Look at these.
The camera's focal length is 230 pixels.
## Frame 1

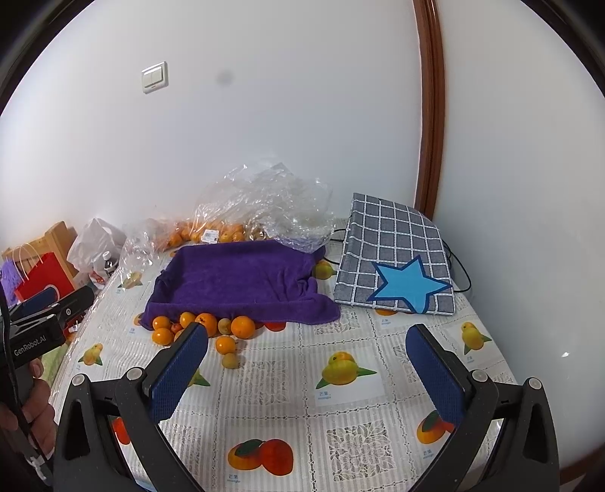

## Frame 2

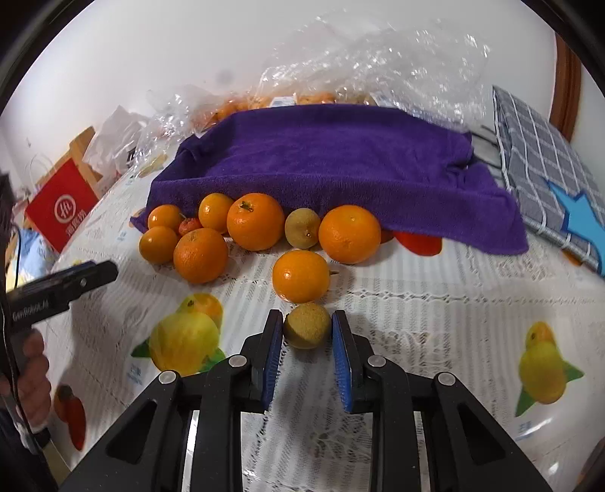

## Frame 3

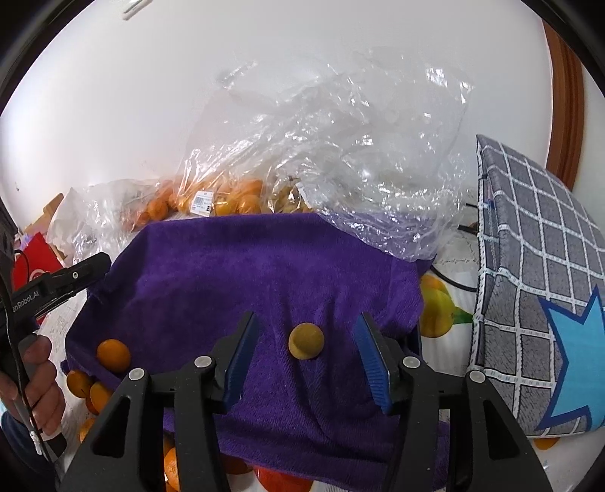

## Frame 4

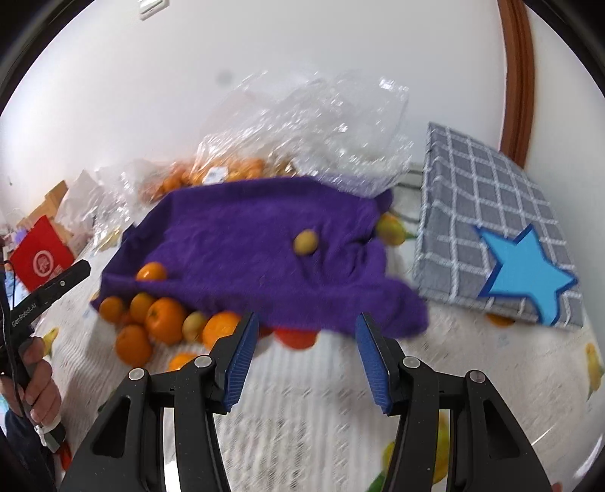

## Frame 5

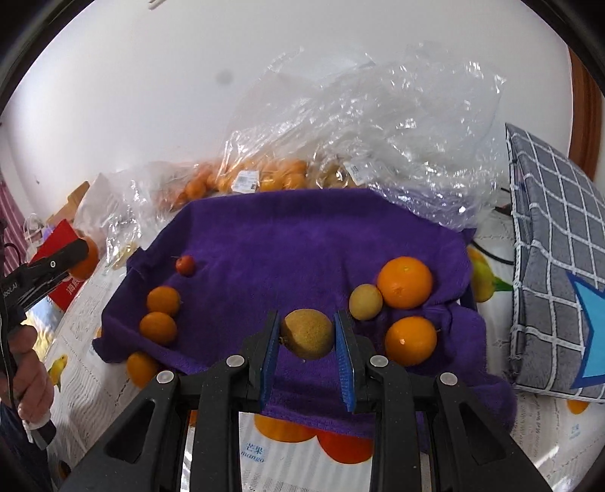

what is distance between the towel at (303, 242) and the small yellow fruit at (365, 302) The distance of the towel at (303, 242) from the small yellow fruit at (365, 302) is about 0.11 meters.
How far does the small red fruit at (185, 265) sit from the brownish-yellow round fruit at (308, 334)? Measured in 3D, the distance from the brownish-yellow round fruit at (308, 334) to the small red fruit at (185, 265) is 0.19 meters.
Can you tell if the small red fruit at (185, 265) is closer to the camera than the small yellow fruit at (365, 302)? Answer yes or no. no
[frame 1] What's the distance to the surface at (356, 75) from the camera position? Along the camera's viewing axis, the surface at (356, 75) is 0.49 meters out.
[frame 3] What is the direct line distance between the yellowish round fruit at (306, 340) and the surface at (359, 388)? As the crow flies, the yellowish round fruit at (306, 340) to the surface at (359, 388) is 0.05 meters.
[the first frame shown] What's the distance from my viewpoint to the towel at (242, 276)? Along the camera's viewing axis, the towel at (242, 276) is 0.49 meters out.
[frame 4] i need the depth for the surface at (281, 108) The camera sees the surface at (281, 108) at a depth of 0.36 meters.
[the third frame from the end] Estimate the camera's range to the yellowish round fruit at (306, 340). The estimated depth of the yellowish round fruit at (306, 340) from the camera is 0.14 meters.
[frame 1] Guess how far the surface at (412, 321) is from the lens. The range from the camera to the surface at (412, 321) is 0.37 meters.
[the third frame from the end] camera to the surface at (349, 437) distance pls The surface at (349, 437) has a depth from the camera of 0.10 meters.
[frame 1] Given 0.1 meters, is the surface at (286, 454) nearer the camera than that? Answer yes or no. no
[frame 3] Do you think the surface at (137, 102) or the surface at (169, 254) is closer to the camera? Of the surface at (169, 254) and the surface at (137, 102), the one nearer the lens is the surface at (169, 254).
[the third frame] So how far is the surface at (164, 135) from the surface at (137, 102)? The distance separating the surface at (164, 135) and the surface at (137, 102) is roughly 0.12 meters.
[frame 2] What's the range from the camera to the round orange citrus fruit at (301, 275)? Looking through the camera, the round orange citrus fruit at (301, 275) is about 0.12 meters away.
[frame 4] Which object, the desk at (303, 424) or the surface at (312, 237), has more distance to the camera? Looking at the desk at (303, 424) and the surface at (312, 237), the one further back is the surface at (312, 237).
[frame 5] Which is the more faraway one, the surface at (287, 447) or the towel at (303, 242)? Of the surface at (287, 447) and the towel at (303, 242), the one with the larger depth is the towel at (303, 242).
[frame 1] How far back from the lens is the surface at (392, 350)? The depth of the surface at (392, 350) is 0.33 meters.
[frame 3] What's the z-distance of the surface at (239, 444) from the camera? Looking through the camera, the surface at (239, 444) is about 0.09 meters away.
